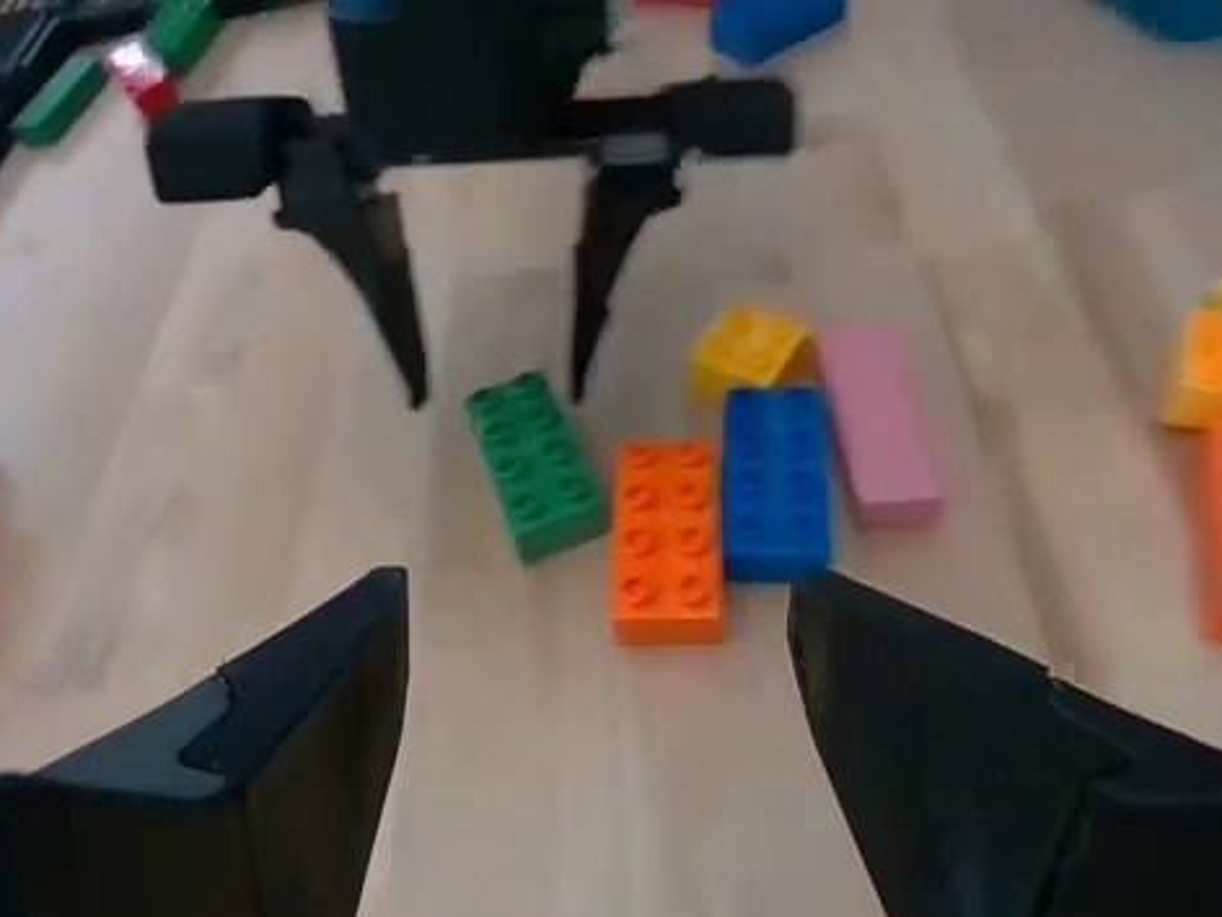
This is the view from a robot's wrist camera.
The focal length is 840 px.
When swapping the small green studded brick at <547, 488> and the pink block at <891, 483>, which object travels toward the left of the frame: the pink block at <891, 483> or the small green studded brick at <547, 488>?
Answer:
The pink block.
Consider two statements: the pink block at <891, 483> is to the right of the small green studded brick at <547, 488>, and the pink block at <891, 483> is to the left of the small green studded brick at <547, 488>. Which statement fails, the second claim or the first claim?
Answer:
The second claim.
